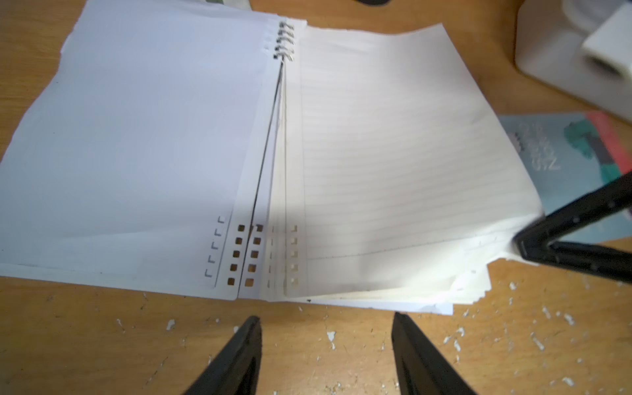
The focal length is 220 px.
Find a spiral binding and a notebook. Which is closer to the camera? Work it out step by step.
Spiral binding: pixel (284, 51), depth ~ 23.8 cm
Notebook: pixel (244, 154), depth ~ 19.8 cm
Compare the depths: 19.8 < 23.8
Answer: notebook
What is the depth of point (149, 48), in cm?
21.3
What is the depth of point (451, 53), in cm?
27.5
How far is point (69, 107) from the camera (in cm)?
18.5
